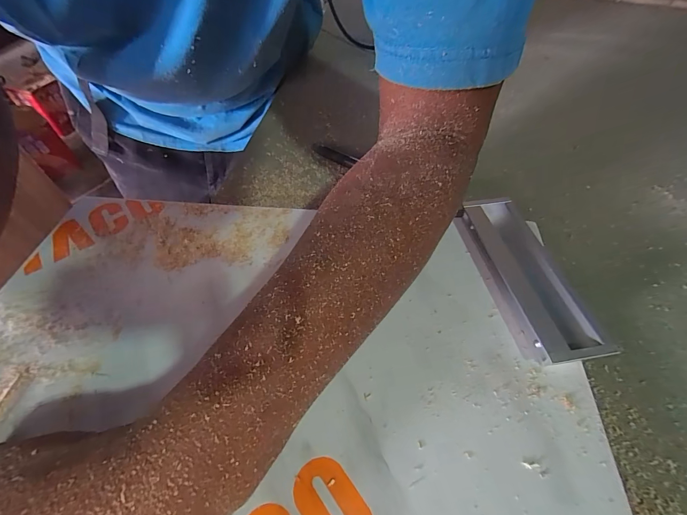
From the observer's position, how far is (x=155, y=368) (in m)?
0.201

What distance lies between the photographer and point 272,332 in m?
0.139

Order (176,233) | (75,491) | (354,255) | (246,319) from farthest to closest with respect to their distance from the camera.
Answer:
(176,233) > (354,255) > (246,319) > (75,491)

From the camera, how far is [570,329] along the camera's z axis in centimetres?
19.6

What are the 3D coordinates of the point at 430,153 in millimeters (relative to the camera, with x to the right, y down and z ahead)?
(51, -62, 200)

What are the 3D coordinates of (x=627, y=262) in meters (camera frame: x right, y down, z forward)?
(0.219, 0.004, 0.261)

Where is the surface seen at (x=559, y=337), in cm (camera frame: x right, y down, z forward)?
(12.1, 4.5, 18.9)

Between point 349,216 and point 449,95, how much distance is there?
9.4 cm

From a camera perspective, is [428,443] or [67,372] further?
[67,372]

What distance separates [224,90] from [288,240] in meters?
0.222

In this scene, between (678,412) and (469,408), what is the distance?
0.409 ft

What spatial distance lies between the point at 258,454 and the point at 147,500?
0.120 ft

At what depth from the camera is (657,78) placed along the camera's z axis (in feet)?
1.699

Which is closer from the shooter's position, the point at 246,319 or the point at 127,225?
the point at 246,319

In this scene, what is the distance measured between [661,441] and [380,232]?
0.192m

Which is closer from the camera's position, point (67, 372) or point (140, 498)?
point (140, 498)

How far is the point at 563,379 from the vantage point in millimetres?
186

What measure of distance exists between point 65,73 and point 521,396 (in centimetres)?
64.3

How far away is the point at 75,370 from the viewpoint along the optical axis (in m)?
0.201

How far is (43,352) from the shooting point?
20.8 cm

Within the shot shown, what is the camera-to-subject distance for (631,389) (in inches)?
7.97

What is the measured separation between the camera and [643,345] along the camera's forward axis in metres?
0.229

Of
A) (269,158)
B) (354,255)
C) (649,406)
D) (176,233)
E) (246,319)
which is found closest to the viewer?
(246,319)
